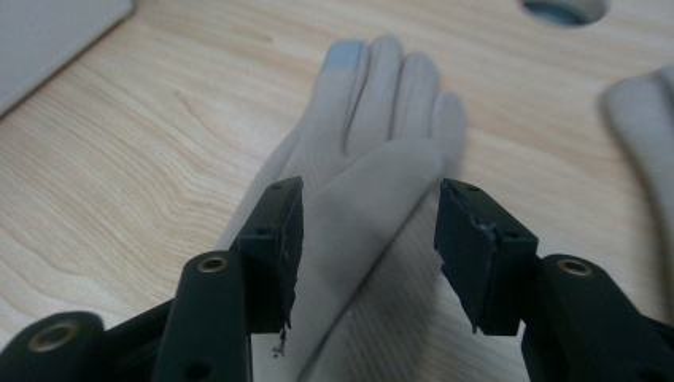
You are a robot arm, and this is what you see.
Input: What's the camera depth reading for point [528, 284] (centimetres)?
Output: I'd estimate 7 centimetres.
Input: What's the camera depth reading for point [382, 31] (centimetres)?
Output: I'd estimate 20 centimetres.
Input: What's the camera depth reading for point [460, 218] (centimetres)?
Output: I'd estimate 9 centimetres.
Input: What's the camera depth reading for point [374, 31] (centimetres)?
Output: I'd estimate 20 centimetres.
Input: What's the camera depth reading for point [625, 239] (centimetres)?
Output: I'd estimate 14 centimetres.
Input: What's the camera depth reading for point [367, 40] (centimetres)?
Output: I'd estimate 20 centimetres.
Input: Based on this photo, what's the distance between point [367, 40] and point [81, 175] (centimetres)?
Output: 16 centimetres or so.
